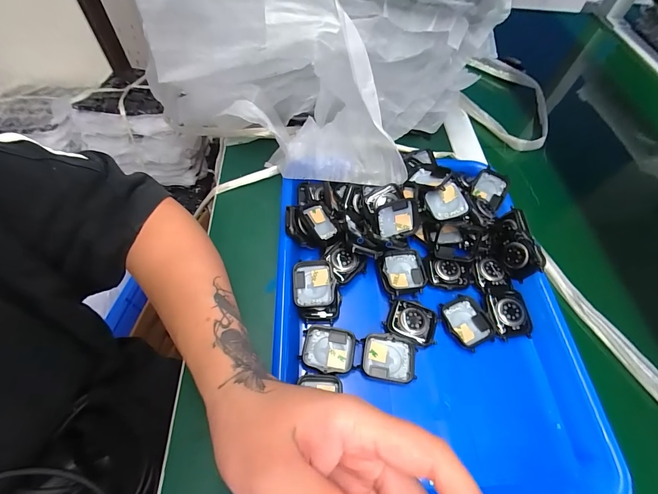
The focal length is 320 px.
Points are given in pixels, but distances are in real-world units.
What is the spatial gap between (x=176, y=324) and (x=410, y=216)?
22.4 centimetres

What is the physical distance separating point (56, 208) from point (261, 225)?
0.185 metres

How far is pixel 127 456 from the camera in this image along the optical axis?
30.6cm

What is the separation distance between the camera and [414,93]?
37.5 cm

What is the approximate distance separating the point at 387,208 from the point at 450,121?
0.194 meters

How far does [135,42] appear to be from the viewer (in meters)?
1.121

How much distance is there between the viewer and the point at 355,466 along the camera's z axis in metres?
0.158

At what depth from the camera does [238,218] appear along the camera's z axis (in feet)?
1.261

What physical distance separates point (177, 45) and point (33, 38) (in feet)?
3.258

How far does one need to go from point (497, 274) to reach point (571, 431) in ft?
0.445

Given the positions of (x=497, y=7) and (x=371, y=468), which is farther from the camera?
(x=497, y=7)

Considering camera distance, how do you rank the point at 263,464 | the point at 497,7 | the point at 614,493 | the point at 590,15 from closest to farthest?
the point at 263,464 → the point at 614,493 → the point at 497,7 → the point at 590,15

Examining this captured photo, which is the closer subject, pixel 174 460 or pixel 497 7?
pixel 174 460

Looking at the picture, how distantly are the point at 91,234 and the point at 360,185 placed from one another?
24.1cm

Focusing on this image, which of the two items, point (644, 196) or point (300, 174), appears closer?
point (300, 174)

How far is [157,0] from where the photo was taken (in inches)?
12.37

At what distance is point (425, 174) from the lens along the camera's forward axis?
1.171ft

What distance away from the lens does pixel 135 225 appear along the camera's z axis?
0.273m

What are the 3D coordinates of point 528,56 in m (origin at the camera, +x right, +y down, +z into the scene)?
(0.475, -0.453, 0.774)

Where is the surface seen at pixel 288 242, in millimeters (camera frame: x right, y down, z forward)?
(-39, -5, 313)

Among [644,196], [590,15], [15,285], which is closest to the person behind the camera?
[15,285]

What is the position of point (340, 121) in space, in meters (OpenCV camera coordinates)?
(0.013, -0.141, 0.366)

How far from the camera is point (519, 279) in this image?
313 mm
